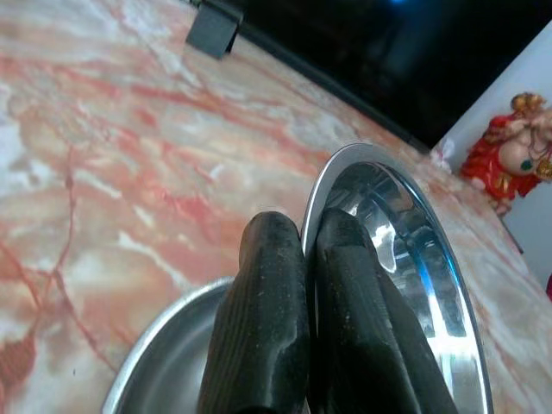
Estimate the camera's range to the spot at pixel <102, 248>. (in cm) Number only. 21.9
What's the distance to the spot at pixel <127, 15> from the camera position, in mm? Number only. 534
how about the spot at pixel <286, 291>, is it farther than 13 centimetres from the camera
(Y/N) N
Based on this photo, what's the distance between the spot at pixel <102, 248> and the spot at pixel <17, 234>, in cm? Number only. 4.5
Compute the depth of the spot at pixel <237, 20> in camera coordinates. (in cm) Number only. 57.7
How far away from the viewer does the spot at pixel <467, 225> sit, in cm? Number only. 61.3
